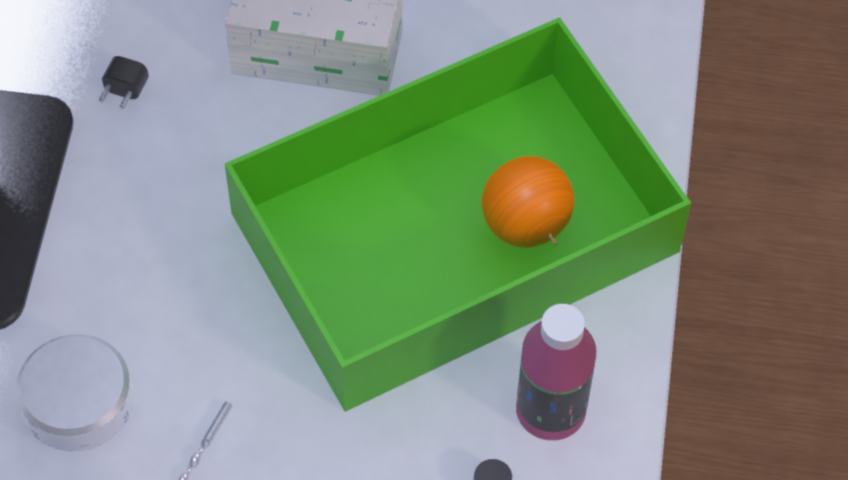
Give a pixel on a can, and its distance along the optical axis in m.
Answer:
[75, 392], 1.518 m

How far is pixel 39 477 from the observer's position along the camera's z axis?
152.1 centimetres

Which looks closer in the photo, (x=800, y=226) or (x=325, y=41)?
(x=325, y=41)

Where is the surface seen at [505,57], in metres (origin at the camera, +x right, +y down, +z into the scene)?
(0.066, -0.148, 1.648)

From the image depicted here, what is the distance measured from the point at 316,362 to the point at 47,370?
20.4cm

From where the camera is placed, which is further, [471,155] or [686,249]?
[686,249]

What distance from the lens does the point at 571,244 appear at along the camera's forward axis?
162.3 cm

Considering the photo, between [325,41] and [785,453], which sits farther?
[785,453]

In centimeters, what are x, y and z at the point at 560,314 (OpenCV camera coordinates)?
(9.6, 5.3, 143.7)

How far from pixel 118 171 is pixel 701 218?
3.305 feet

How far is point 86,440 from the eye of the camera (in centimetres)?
151.5

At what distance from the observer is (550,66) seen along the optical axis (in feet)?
5.564

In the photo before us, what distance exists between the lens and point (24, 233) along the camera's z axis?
161.6 centimetres

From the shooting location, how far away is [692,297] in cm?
242.1

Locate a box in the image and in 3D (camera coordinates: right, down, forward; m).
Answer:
(316, 42), at (-0.087, -0.160, 1.647)

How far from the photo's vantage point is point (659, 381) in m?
1.566

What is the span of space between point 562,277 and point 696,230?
945 millimetres

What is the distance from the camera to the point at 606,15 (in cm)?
174.2

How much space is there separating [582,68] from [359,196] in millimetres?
207
